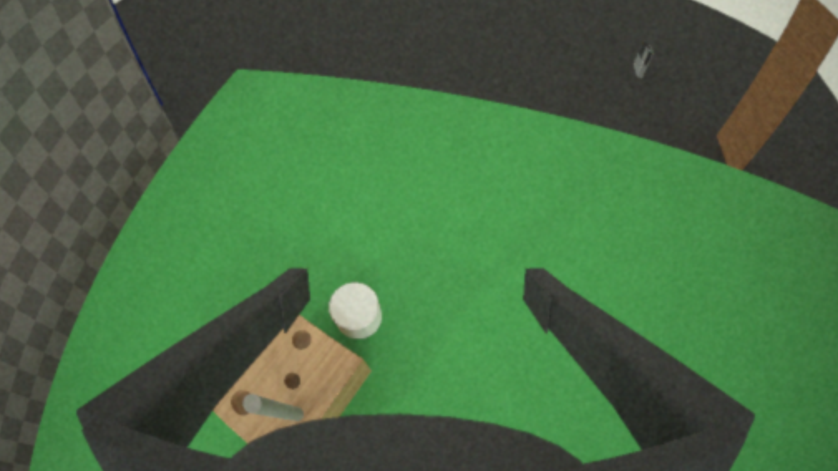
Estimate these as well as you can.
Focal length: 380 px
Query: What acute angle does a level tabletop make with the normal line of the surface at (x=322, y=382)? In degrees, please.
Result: about 90 deg
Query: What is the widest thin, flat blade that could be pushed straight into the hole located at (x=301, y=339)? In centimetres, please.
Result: about 1.3 centimeters
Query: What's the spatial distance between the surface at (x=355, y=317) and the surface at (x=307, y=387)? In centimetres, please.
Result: about 6.2 centimeters
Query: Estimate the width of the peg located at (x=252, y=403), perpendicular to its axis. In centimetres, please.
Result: about 0.9 centimeters
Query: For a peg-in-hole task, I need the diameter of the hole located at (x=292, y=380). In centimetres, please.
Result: about 1.1 centimeters
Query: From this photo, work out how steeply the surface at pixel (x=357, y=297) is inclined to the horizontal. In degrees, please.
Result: about 0 deg
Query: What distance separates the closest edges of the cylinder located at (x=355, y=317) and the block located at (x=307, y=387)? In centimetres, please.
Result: about 1.2 centimeters
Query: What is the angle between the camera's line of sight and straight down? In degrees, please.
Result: about 30 deg
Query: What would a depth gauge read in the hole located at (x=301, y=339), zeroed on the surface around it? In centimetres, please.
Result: about 0.8 centimeters
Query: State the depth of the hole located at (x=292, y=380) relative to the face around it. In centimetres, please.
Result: about 1.2 centimeters
